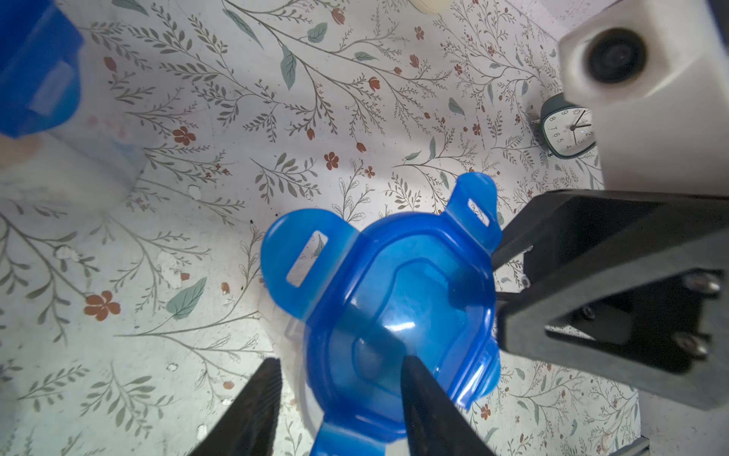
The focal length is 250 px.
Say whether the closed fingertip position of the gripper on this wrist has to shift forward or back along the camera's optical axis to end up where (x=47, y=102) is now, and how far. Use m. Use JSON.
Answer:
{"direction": "back", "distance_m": 0.022}

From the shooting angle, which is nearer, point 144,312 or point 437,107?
point 144,312

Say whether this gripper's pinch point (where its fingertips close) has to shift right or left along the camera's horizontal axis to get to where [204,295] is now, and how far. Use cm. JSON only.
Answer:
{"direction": "left", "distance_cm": 10.9}

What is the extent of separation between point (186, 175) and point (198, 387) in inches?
5.88

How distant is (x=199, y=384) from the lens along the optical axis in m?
0.190

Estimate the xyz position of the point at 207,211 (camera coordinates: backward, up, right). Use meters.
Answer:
(-0.201, 0.011, -0.110)

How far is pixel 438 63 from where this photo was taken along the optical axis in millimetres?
320

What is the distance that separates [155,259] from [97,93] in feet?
0.382

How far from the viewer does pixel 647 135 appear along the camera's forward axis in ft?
0.323

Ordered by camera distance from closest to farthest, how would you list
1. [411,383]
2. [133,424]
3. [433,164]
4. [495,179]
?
[411,383], [133,424], [433,164], [495,179]

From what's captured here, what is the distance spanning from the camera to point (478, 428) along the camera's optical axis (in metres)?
0.303

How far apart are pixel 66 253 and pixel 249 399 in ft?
0.618

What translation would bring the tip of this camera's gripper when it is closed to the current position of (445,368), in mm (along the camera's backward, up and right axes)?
(-5, -2, 39)

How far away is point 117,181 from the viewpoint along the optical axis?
0.180m

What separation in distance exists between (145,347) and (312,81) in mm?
247

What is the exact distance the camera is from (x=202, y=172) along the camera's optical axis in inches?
7.95

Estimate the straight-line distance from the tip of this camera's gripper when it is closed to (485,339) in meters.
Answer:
0.055

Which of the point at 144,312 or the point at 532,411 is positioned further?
the point at 532,411

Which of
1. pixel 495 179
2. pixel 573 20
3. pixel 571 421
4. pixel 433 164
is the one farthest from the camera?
pixel 573 20

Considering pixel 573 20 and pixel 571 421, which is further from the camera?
pixel 573 20

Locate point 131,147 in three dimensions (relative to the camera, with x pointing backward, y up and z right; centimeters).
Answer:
(-18.4, 5.4, -15.6)

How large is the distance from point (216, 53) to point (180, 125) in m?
0.068

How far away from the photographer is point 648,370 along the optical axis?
0.087 meters

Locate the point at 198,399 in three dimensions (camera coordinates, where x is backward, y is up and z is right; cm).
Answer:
(-18.9, -12.1, -11.0)

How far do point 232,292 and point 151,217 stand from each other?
0.077 m

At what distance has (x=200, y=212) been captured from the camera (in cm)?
19.9

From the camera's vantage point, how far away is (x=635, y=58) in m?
0.090
